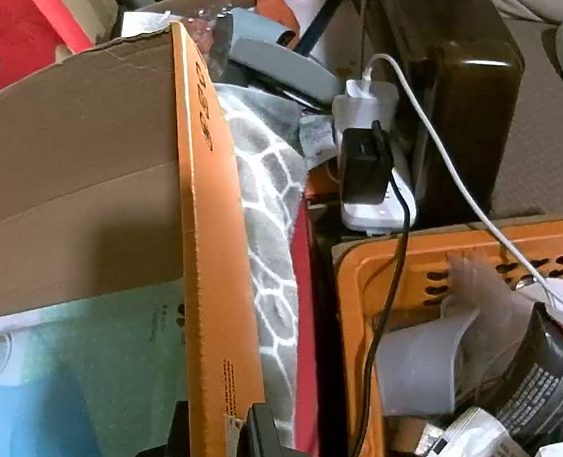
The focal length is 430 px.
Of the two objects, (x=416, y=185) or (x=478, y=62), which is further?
(x=416, y=185)

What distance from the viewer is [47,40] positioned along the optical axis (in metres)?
0.520

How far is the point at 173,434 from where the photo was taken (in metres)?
0.090

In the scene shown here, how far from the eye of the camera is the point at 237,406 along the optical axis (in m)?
0.119

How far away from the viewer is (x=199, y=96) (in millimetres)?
165

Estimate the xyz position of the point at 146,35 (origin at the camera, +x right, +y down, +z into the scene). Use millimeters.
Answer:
(-60, -95, 184)

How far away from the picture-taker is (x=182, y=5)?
61.7cm

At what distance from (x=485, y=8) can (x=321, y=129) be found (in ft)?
0.779

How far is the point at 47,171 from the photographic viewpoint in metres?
0.245

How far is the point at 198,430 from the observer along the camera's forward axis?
8.7cm

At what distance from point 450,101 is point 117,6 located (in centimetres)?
78.4

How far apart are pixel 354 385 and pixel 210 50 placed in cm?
51.4

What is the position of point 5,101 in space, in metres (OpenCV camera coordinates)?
(-0.148, -0.078, 0.197)

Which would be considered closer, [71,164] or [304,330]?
[71,164]

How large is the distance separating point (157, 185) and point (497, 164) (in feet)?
0.978

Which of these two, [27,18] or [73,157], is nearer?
[73,157]

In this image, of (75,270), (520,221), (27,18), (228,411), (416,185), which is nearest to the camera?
(228,411)

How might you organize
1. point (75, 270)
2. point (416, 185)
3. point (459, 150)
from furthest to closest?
point (416, 185) > point (459, 150) > point (75, 270)

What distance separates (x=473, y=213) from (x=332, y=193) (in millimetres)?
154

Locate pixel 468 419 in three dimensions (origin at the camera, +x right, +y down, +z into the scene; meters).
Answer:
(0.114, 0.106, 0.220)

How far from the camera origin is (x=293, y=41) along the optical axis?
1.861ft

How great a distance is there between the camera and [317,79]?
20.45 inches

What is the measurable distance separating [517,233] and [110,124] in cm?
26.3
